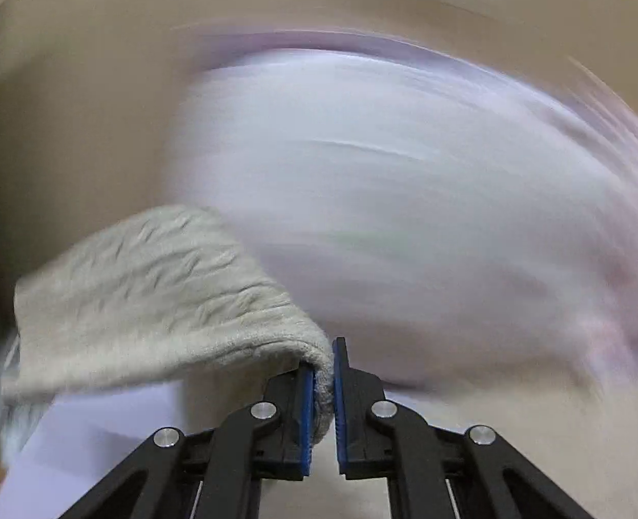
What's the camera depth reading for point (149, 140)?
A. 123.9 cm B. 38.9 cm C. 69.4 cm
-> B
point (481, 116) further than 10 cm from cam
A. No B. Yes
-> B
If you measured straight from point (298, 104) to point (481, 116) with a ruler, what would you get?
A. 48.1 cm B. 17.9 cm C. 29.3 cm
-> B
